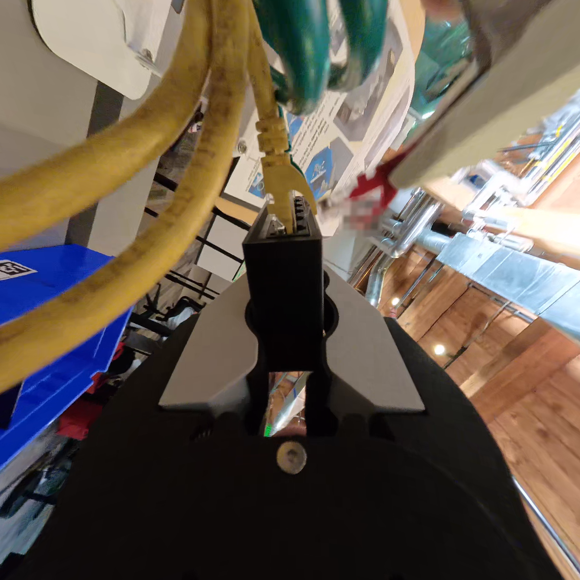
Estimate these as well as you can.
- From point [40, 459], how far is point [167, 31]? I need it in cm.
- 384.3 centimeters
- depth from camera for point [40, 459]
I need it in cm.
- 249.4 centimeters
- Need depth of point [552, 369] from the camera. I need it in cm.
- 190.2 centimeters
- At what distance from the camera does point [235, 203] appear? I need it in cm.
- 30.7 centimeters
